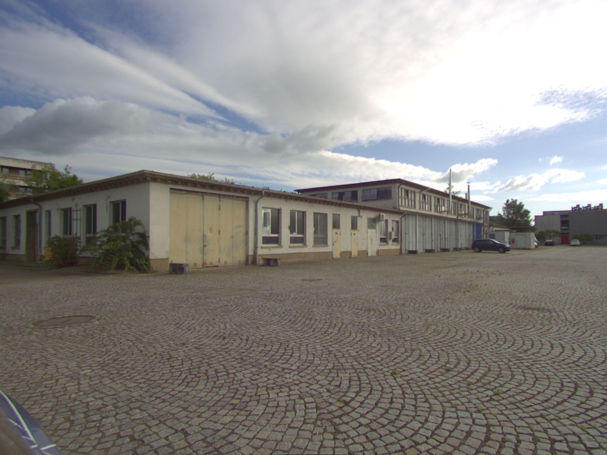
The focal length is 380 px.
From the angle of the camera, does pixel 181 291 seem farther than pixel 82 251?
No

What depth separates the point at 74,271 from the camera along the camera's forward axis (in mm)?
17441

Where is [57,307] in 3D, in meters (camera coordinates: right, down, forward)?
(-5.32, 1.69, 8.43)

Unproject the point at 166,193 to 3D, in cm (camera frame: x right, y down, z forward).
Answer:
(-613, -148, 1723)

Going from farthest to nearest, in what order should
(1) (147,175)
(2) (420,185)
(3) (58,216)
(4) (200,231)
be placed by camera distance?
(2) (420,185) > (3) (58,216) > (4) (200,231) > (1) (147,175)

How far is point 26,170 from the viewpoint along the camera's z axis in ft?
233

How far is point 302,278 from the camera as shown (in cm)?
1452

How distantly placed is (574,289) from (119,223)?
18373 millimetres

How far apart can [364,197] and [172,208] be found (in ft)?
82.7

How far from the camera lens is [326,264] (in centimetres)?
2222

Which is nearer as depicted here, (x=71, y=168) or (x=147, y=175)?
(x=147, y=175)

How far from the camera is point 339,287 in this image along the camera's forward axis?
11363 millimetres

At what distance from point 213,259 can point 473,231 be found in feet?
173

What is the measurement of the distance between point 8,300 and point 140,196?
26.2 ft

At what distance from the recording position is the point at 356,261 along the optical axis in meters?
26.2

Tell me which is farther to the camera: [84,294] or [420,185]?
[420,185]

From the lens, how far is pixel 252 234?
21.2 meters

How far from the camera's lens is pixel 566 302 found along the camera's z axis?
805 centimetres

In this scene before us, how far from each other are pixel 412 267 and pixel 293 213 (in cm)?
900

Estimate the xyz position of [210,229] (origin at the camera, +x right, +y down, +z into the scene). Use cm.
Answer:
(-466, 10, 1924)

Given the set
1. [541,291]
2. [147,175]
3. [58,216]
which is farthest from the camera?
[58,216]

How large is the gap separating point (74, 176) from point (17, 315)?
61.0 m

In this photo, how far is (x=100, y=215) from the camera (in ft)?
63.5
